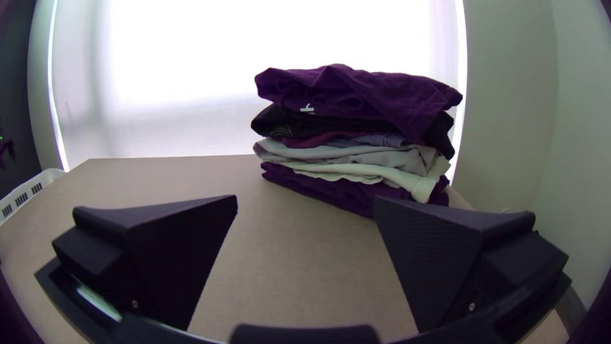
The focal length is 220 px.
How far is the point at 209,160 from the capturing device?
0.542 metres

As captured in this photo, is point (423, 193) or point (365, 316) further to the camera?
point (423, 193)

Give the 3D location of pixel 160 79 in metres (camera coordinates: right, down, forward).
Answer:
(-0.474, -0.215, 0.572)

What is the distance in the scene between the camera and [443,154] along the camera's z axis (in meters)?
0.252

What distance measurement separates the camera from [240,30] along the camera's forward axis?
541 mm

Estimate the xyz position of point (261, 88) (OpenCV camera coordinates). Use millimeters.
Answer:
(-82, -108, 393)

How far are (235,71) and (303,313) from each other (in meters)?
0.595

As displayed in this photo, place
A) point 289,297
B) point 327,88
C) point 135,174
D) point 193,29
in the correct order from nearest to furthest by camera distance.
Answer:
point 289,297 < point 327,88 < point 135,174 < point 193,29

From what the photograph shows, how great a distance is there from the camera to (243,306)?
168 millimetres

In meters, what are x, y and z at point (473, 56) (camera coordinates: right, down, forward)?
(0.570, -0.306, 0.536)

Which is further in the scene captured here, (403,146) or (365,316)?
(403,146)

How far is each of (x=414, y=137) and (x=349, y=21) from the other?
464mm

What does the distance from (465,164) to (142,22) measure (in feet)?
4.118

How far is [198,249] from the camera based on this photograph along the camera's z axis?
2.66 inches

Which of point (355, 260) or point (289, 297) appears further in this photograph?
point (355, 260)

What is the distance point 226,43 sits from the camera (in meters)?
0.551

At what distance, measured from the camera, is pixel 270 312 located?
0.536 feet

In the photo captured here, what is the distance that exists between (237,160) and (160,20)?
53.4cm

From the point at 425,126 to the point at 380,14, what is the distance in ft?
1.596

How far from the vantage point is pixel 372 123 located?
0.277 meters

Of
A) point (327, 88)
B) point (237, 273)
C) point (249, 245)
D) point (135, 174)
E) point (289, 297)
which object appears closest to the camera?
point (289, 297)

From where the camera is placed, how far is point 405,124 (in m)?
0.226

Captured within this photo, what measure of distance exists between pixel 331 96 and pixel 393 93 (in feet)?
0.286
